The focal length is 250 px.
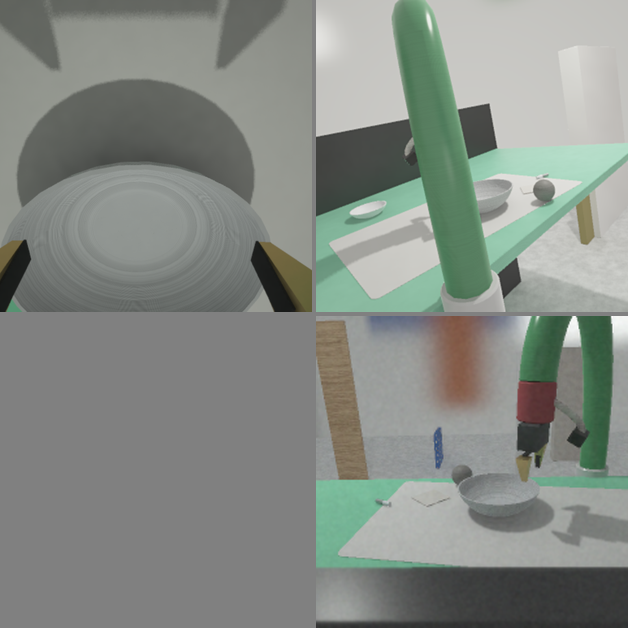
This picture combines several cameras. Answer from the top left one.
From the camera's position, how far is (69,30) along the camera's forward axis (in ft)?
0.49

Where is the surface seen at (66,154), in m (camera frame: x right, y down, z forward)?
(-0.067, -0.001, 0.185)

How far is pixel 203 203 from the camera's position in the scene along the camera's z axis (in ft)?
0.64

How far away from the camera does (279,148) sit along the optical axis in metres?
0.20

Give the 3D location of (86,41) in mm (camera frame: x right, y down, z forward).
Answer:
(-42, -69, 152)

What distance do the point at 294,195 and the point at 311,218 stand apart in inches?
1.29

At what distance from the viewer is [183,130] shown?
0.599ft

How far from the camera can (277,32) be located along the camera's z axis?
0.16m

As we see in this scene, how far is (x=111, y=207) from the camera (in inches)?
8.05

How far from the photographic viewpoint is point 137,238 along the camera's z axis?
0.22 meters

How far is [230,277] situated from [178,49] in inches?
7.01

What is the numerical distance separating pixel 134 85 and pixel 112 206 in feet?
0.32

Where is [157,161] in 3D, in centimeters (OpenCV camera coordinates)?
(0.0, 0.4, 19.3)

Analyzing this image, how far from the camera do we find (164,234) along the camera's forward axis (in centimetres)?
22.2

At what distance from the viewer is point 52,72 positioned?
0.16 metres
